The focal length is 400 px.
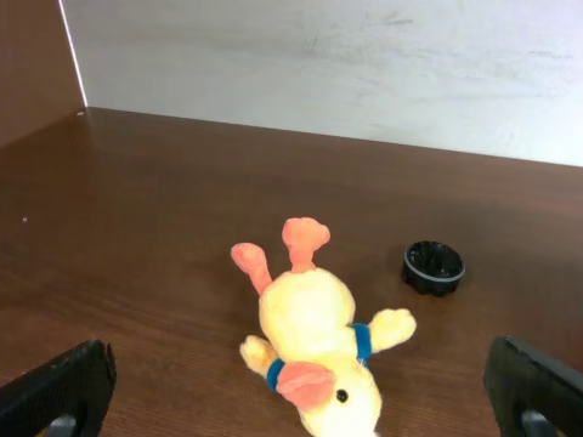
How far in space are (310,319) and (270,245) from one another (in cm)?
15.7

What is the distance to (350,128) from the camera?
61.5 cm

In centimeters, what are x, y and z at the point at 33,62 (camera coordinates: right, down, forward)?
(-39.3, -23.8, 60.7)

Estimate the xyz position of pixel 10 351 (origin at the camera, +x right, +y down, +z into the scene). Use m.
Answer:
(-0.206, 0.098, 0.292)

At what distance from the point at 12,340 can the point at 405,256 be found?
1.058ft

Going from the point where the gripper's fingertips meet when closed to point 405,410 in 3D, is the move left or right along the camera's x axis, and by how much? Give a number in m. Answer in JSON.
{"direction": "right", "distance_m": 0.073}

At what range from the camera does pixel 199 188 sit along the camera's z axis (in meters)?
0.485

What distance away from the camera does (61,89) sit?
2.177 feet

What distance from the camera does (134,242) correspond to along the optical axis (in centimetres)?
39.8

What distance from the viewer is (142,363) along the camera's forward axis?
28.5cm

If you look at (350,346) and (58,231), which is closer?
(350,346)

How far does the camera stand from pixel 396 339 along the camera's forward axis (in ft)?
0.824

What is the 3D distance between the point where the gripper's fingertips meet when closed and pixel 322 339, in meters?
0.154

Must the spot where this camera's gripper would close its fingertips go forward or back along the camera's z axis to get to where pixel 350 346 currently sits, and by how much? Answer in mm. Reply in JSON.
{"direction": "forward", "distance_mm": 148}

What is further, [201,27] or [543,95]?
[201,27]

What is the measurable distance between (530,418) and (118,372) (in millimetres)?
270

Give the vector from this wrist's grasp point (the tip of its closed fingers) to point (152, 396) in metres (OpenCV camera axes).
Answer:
(-0.095, 0.085, 0.169)

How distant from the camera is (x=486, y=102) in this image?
544mm

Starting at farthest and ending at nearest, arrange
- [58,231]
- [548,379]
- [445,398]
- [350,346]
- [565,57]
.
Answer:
1. [565,57]
2. [58,231]
3. [445,398]
4. [350,346]
5. [548,379]

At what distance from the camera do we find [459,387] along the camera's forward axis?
270 millimetres

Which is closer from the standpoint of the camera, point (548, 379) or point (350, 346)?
point (548, 379)

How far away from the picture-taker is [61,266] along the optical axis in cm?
36.8

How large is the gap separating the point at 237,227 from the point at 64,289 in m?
0.167

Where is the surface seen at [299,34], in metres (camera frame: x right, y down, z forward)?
(0.012, -0.263, 0.562)

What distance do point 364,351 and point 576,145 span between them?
1.646 feet

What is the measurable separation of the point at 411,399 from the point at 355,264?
0.140m

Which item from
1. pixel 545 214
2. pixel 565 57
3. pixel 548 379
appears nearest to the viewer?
pixel 548 379
